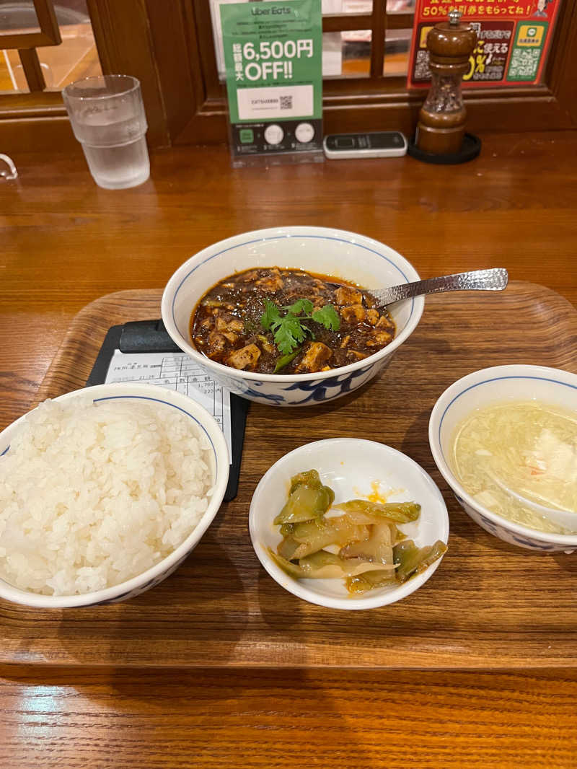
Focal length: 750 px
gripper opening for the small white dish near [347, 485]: 111 mm
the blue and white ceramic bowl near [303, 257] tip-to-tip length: 175 mm
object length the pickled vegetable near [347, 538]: 88 mm
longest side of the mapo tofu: 130 mm
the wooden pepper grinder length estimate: 148 mm
